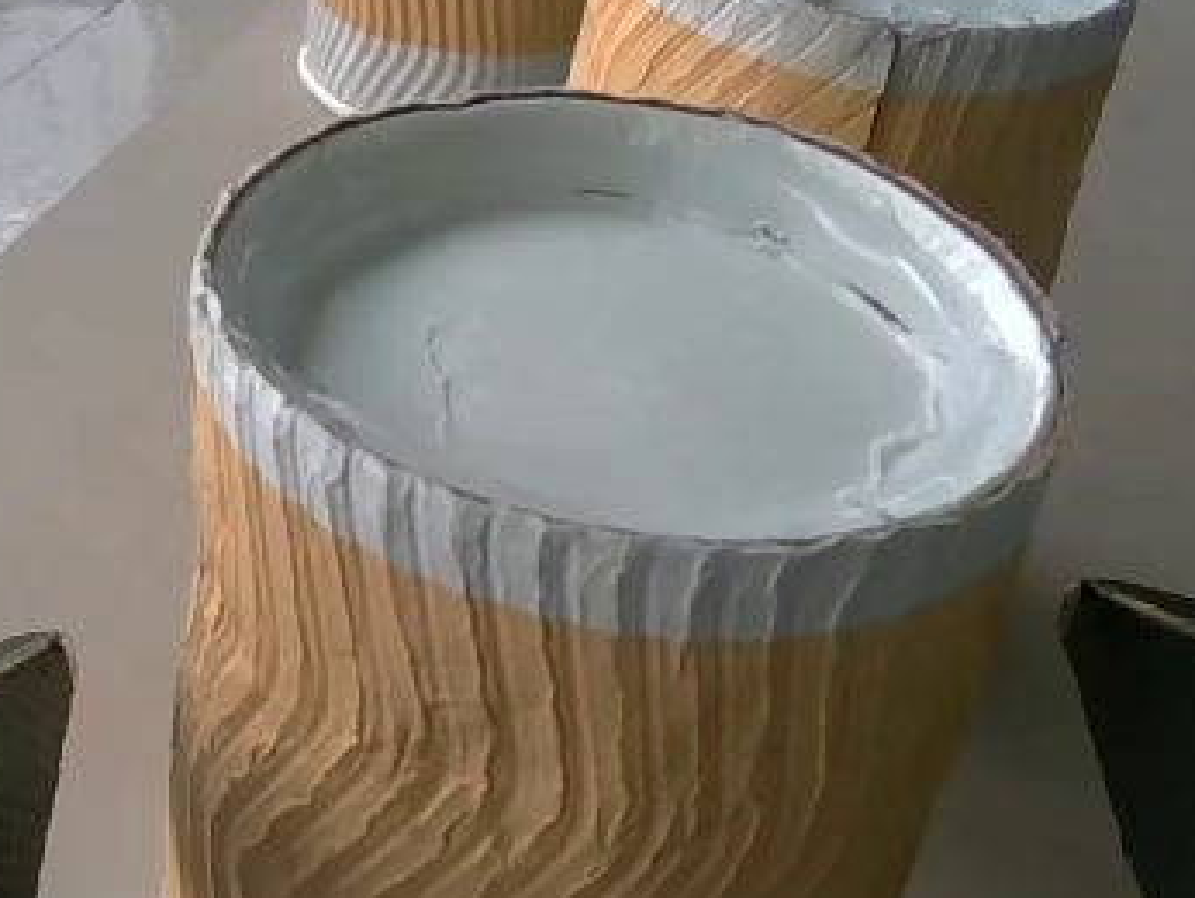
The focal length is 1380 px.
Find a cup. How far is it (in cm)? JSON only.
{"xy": [626, 423], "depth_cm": 7.9}
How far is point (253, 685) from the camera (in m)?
0.08
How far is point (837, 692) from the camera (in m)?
0.07
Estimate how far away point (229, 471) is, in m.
0.08
